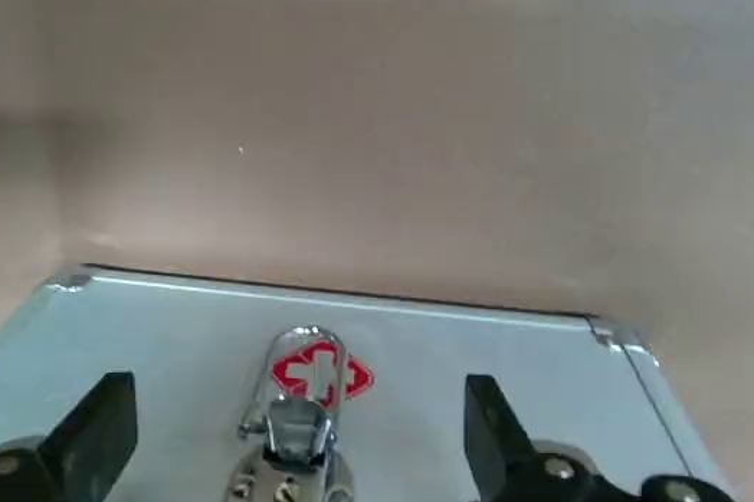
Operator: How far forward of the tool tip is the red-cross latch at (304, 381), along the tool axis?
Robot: about 3 centimeters
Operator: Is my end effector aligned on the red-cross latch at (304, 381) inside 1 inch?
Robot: yes
